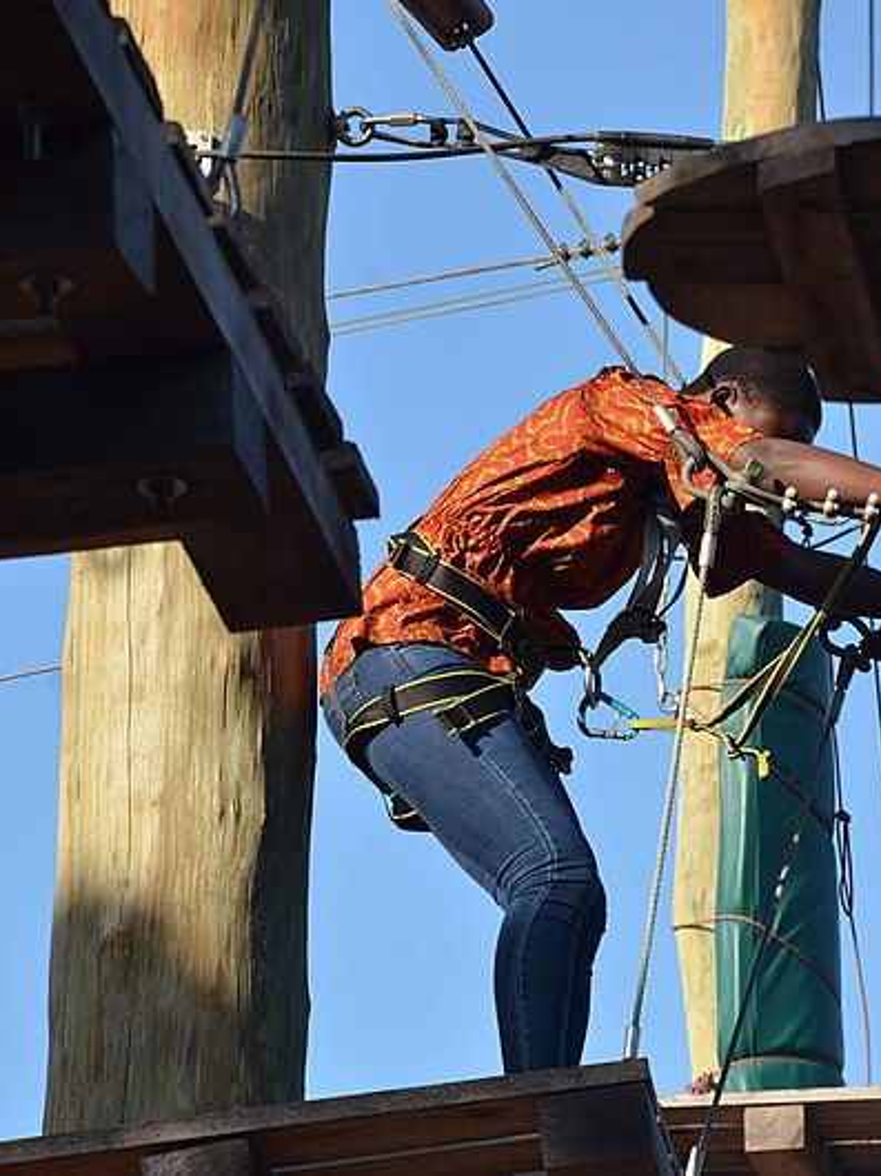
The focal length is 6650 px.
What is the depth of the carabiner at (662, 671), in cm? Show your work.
Edge pixels: (663, 629), (672, 716)
Real span: about 15.5 cm
Span in the image = sqrt((672 - 663)^2 + (716 - 629)^2) = 87 px
Depth = focal length * real span / span in the image = 6650 * 15.5 / 87 = 1184.8 cm
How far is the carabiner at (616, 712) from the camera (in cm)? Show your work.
Edge pixels: (577, 718), (640, 718)
Real span: about 11.1 cm
Span in the image = 640 - 577 = 63 px
Depth = focal length * real span / span in the image = 6650 * 11.1 / 63 = 1171.7 cm
